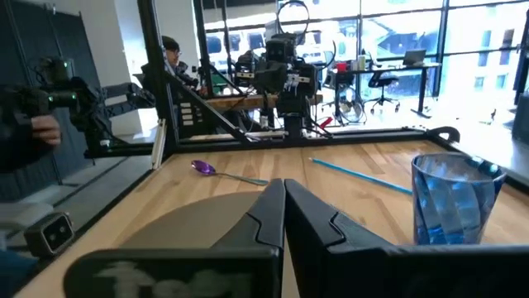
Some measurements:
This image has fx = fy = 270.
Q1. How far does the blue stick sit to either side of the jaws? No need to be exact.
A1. 0.24 m right, roughly.

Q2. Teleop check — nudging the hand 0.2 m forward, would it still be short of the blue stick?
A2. yes

